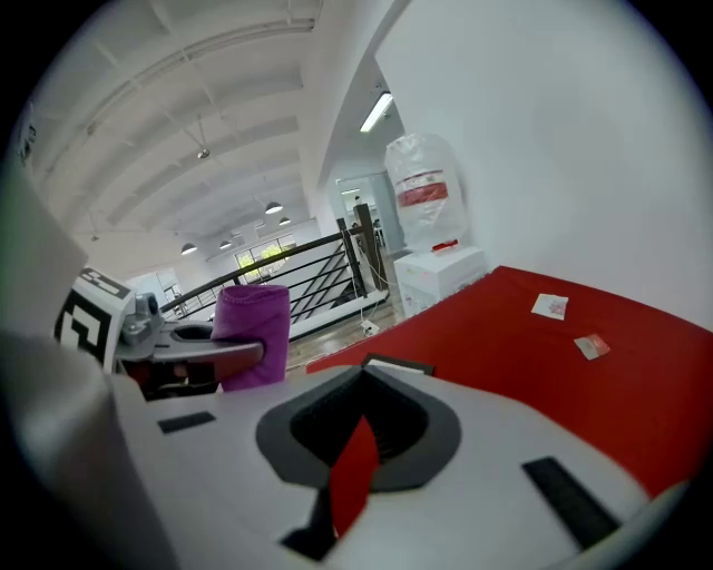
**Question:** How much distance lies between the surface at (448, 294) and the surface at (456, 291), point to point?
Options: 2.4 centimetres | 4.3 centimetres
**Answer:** 4.3 centimetres

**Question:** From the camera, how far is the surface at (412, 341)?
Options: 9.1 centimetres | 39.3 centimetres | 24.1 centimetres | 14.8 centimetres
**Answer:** 39.3 centimetres

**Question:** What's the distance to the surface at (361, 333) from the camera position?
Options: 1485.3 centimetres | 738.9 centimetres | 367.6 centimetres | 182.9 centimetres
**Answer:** 182.9 centimetres

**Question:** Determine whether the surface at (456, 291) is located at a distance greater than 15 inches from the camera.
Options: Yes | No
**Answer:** Yes

